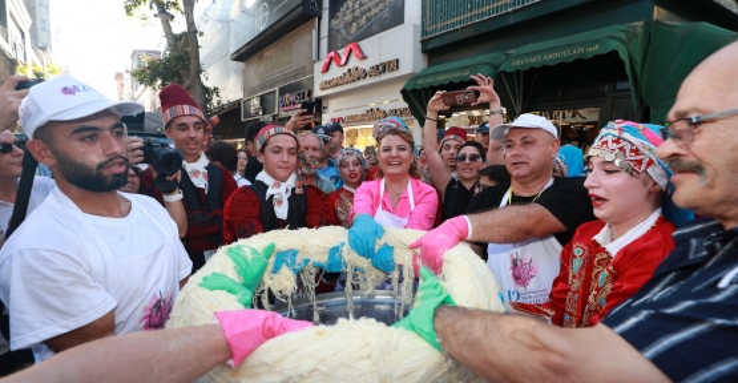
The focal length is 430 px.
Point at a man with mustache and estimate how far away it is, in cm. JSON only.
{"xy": [519, 213], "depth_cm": 145.6}
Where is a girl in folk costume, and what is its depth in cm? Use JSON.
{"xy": [616, 230], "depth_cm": 128.7}
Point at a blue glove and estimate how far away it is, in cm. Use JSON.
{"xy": [365, 236], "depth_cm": 139.0}
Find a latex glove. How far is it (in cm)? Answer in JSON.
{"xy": [254, 330], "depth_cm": 86.2}
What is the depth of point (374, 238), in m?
1.392
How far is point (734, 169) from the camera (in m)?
0.810
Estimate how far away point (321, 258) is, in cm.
137.1
